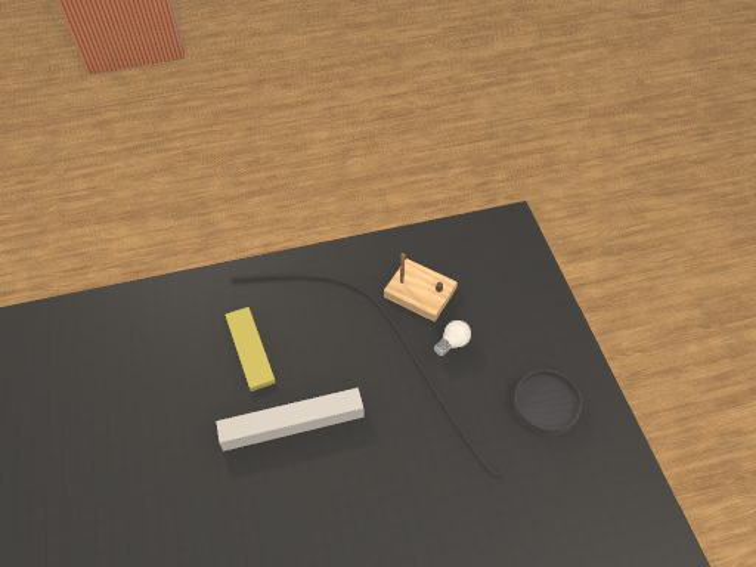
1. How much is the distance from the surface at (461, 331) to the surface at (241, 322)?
Roughly 24.3 centimetres.
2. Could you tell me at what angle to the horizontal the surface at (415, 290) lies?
Roughly 0 deg.
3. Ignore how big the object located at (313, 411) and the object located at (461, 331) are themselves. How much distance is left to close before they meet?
Roughly 9.5 centimetres.
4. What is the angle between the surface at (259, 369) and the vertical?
Roughly 90 deg.
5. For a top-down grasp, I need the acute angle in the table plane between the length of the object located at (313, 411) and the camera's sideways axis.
Roughly 15 deg.
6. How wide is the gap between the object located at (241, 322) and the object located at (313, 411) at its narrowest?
Roughly 3.5 centimetres.
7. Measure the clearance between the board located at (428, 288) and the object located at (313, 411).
Roughly 12.2 centimetres.
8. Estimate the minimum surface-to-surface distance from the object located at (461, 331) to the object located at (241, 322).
Roughly 17.2 centimetres.
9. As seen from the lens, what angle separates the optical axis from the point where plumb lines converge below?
Roughly 35 deg.
